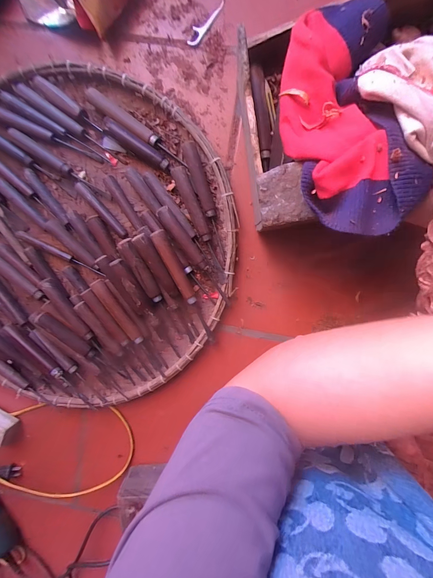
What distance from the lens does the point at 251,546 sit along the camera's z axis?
0.130 metres

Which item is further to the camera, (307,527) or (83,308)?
(83,308)

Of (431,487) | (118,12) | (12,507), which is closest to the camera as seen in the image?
(431,487)

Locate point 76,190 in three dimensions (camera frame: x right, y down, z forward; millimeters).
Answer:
(-215, -150, 415)

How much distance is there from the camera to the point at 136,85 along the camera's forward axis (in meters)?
0.379

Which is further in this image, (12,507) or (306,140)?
(12,507)

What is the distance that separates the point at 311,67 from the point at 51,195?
15.27 inches

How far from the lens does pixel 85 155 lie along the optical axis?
41.4 centimetres

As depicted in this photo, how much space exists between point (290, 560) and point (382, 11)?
0.442m

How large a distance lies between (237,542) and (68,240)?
0.434 meters

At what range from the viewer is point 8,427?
1.536 ft

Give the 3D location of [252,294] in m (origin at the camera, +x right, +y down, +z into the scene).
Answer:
(0.059, 0.008, 0.438)

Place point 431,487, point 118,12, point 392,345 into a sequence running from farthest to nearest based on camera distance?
point 118,12
point 431,487
point 392,345

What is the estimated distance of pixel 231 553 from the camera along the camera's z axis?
0.414ft

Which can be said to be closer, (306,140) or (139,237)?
(306,140)

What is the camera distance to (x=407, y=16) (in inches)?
11.42

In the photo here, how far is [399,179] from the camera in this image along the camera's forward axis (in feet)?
0.763

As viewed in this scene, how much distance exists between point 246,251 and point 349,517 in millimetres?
336

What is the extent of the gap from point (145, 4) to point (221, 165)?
0.243m

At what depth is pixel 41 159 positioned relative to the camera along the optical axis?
415mm

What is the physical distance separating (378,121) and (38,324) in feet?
1.635

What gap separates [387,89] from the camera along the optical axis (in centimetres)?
22.8

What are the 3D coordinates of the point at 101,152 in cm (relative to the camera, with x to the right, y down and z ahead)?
(-17.3, -20.6, 40.8)
